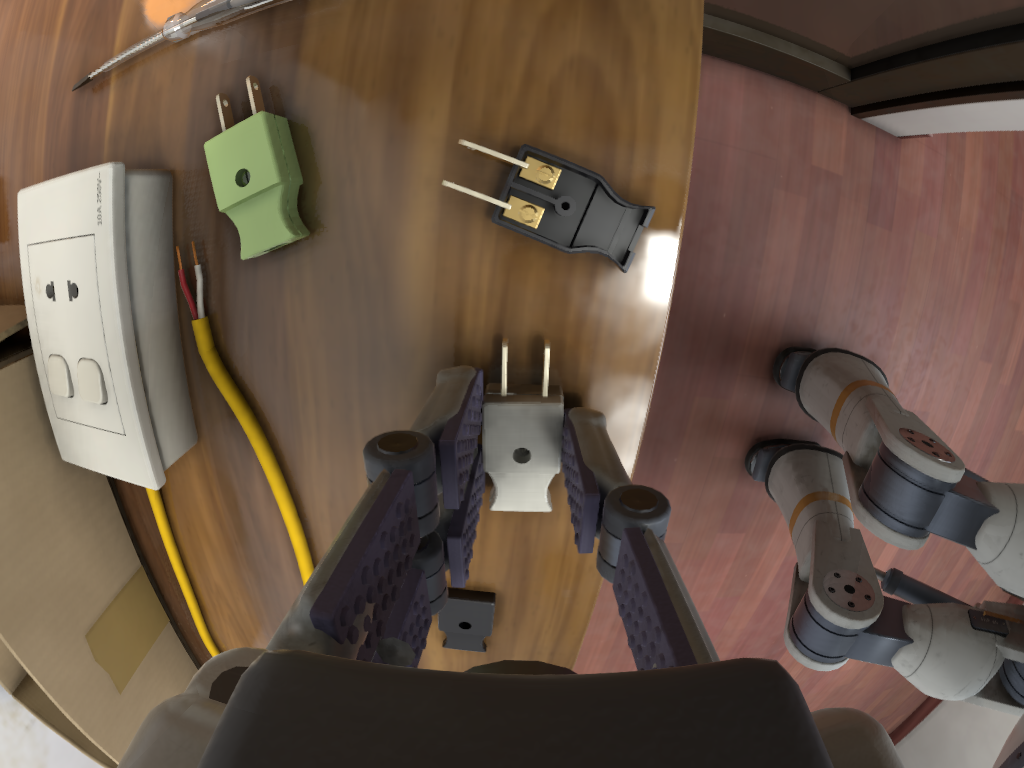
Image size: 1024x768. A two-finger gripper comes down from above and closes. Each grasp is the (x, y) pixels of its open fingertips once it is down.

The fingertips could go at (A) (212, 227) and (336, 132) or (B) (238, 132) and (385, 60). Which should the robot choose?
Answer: A

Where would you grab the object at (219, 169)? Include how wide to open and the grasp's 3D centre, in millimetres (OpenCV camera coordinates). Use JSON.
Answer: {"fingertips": [[214, 214], [328, 159]], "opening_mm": 48, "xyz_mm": [-79, -64, 126]}

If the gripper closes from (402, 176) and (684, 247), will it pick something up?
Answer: Yes

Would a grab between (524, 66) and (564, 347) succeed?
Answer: No

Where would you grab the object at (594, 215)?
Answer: [[516, 272], [578, 128]]

